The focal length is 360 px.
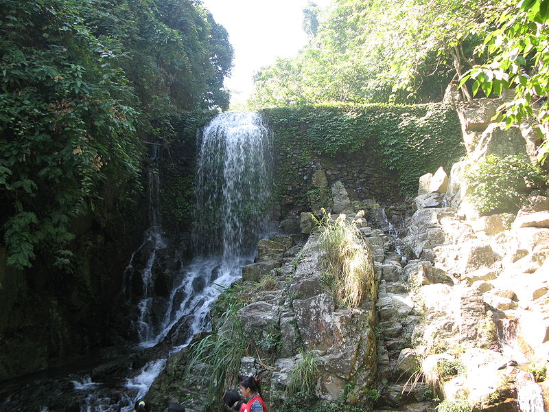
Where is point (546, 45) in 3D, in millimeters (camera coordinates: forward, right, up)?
(2885, 2209, 1301)

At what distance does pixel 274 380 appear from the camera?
157 inches

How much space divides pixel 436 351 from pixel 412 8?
778 cm

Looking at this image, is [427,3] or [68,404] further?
[427,3]

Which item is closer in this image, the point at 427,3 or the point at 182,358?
the point at 182,358

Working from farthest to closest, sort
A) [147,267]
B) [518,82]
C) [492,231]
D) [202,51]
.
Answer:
[202,51] → [147,267] → [492,231] → [518,82]

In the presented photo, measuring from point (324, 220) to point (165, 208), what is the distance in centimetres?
501

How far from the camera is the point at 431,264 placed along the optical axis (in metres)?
6.00

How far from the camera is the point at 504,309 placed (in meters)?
4.62

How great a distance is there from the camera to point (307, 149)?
446 inches

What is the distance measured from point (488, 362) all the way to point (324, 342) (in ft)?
5.56

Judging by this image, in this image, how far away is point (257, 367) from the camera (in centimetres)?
428

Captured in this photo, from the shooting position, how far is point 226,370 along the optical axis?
4.38 m

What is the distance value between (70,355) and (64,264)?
2.02m

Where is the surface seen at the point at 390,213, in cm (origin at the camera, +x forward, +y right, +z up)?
(1013, 332, -21)

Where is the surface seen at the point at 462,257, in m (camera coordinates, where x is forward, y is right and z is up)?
(6.07, 3.20, -0.88)

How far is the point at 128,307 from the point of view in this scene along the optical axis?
27.8 ft

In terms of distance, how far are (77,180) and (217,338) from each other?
12.6 feet

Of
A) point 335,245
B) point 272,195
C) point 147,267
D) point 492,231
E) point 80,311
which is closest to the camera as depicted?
point 335,245

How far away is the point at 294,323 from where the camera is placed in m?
4.45

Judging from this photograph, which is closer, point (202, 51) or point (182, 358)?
point (182, 358)

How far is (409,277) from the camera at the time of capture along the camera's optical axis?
18.4 ft

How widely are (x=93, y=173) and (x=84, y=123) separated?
2.81ft
